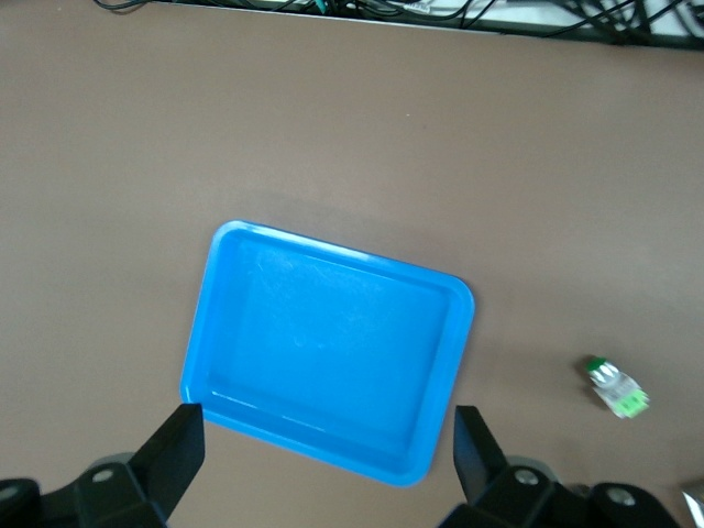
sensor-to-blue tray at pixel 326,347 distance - 54.7 cm
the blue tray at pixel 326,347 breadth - 33.2 cm
